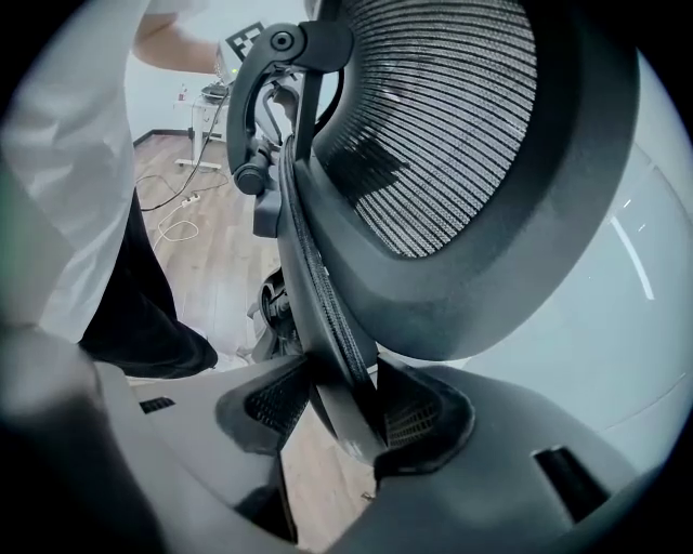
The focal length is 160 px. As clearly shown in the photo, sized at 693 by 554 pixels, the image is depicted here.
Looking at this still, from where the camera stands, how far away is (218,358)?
27.06 inches

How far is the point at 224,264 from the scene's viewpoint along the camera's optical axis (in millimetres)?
966

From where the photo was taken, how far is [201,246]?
3.047 ft

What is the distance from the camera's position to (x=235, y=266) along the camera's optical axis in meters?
1.002

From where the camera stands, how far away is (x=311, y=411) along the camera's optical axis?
29.59 inches

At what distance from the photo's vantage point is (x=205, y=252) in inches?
36.33

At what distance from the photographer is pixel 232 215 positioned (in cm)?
118.0

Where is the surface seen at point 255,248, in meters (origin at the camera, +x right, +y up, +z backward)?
(-0.709, 0.208, -1.154)

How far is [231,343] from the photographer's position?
2.514 ft

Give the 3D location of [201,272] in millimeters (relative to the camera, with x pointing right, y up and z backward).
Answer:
(-941, 20, -856)

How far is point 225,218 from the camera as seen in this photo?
113.7cm

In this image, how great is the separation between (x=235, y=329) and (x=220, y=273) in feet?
1.292

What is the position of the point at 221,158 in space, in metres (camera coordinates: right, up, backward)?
(-1.534, 1.429, -1.445)
